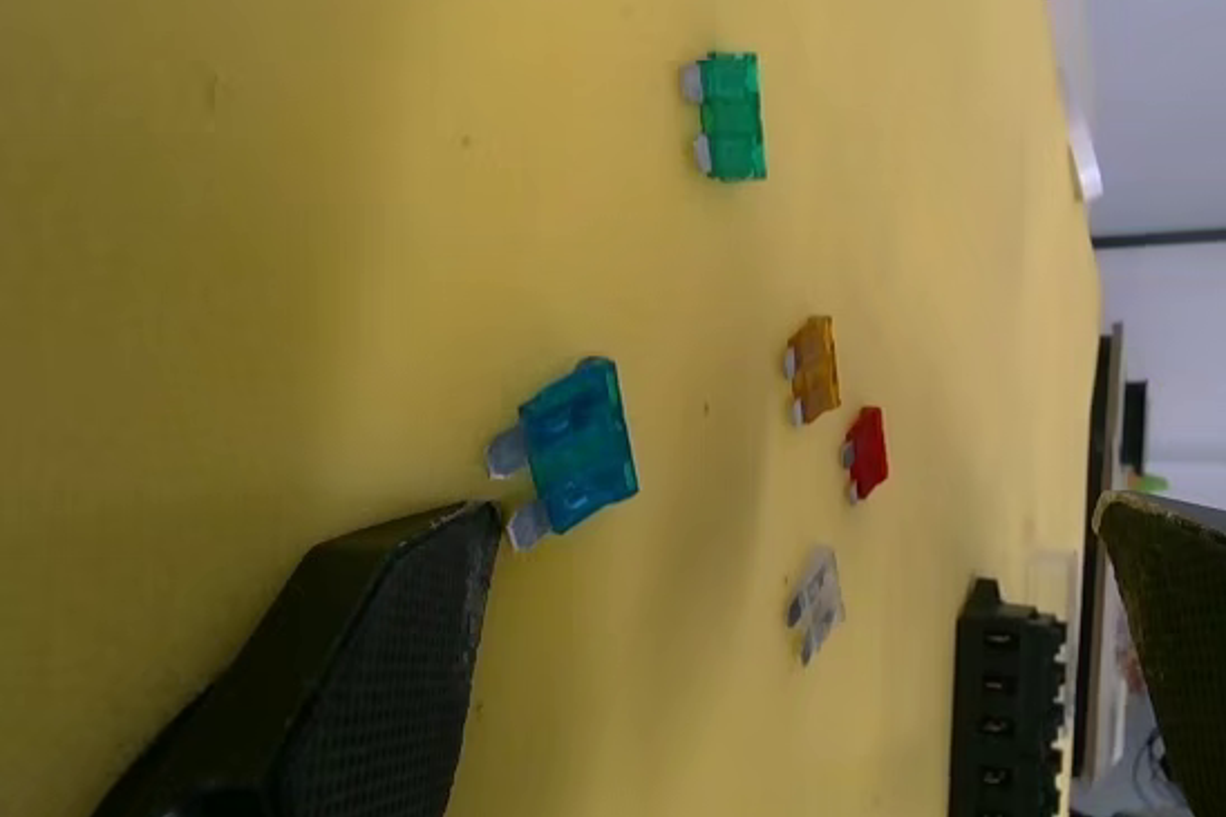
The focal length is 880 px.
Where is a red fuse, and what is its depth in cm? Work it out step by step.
Position in the image: (862, 455)
Edge pixels: (859, 411), (867, 495)
Size in the image = sqrt((867 - 859)^2 + (495 - 411)^2) = 84 px
Physical size: about 2.0 cm
Distance from the camera = focal length * physical size / size in the image = 880 * 2.0 / 84 = 21.0 cm
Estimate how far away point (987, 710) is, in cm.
29.7
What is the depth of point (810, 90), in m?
0.176
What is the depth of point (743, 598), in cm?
15.4
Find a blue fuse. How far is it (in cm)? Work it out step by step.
Position in the image: (569, 437)
Edge pixels: (536, 396), (591, 514)
Size in the image = sqrt((591 - 536)^2 + (514 - 396)^2) = 130 px
Physical size: about 1.5 cm
Distance from the camera = focal length * physical size / size in the image = 880 * 1.5 / 130 = 10.2 cm
